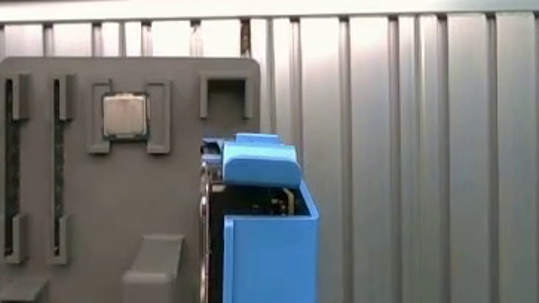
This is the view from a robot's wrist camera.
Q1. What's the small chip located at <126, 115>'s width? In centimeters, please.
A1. Roughly 3.5 cm.

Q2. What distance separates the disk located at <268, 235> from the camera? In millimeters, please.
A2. Roughly 120 mm.

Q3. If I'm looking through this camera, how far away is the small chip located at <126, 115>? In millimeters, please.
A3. Roughly 455 mm.

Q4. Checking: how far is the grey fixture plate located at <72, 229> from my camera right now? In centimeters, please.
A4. Roughly 46.5 cm.

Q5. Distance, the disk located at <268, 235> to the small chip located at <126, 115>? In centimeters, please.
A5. Roughly 34.5 cm.

